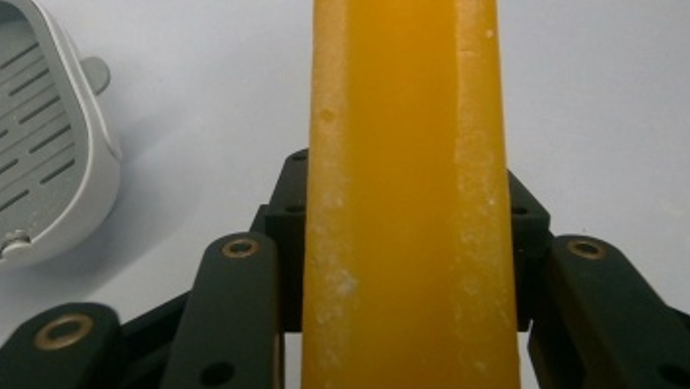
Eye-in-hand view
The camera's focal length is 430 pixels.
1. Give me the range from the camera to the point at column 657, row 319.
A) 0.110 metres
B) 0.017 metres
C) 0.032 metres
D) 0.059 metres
D
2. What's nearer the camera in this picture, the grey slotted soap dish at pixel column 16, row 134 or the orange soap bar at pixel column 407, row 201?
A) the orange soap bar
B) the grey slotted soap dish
A
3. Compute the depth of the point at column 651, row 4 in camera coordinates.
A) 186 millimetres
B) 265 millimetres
B
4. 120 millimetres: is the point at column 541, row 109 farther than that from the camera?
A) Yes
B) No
A
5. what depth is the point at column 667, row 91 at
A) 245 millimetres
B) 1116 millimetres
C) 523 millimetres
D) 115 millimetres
A
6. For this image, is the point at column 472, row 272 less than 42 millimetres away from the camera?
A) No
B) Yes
A
